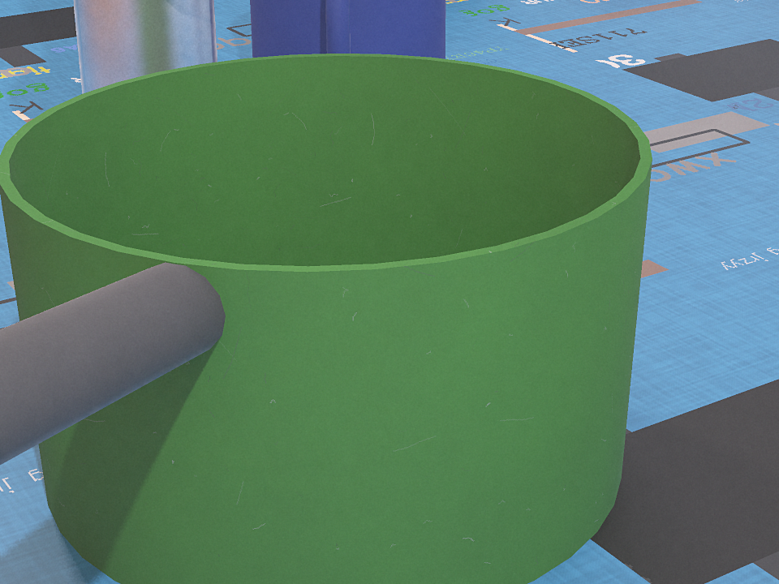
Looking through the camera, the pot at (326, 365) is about 13.0 inches away.
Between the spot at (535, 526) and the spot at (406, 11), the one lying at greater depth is the spot at (406, 11).
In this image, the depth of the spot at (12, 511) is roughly 16.2 inches.
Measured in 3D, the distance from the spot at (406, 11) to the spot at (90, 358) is 16.6 inches.
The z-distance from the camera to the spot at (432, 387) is 13.3 inches.
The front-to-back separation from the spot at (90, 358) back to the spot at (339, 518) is 2.8 inches.
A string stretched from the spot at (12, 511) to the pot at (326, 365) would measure 5.0 inches.
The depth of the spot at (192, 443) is 13.6 inches.
